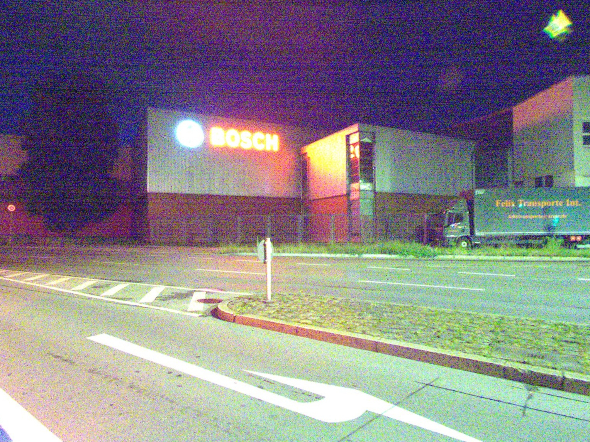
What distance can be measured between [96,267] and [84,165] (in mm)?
25935

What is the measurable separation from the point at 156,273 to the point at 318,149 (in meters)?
26.3

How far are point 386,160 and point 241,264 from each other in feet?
68.4

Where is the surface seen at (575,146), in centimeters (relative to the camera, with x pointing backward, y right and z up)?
(-2691, 1908, 495)

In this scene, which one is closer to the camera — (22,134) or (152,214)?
(152,214)

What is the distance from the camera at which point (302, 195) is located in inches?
1562

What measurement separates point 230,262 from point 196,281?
6040 millimetres

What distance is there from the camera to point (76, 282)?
10.2 meters

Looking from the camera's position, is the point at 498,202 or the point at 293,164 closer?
the point at 498,202

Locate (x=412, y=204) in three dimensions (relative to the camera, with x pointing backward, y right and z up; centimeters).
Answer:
(-3367, 1015, 135)

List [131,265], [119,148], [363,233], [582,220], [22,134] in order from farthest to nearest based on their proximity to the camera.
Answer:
1. [119,148]
2. [22,134]
3. [363,233]
4. [582,220]
5. [131,265]

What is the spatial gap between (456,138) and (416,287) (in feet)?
103

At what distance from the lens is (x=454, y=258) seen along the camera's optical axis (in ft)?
60.4

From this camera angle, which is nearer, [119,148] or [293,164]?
[293,164]

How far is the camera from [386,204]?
104ft

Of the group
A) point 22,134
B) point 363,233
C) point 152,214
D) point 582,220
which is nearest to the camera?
point 582,220

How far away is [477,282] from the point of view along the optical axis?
9980 mm

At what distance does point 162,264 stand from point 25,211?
36311 millimetres

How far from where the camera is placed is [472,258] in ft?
59.7

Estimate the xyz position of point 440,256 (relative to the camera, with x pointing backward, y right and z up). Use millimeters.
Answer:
(-18448, 6834, -1621)

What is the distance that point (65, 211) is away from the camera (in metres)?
43.6

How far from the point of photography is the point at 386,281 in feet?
33.5

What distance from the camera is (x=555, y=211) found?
23795 millimetres
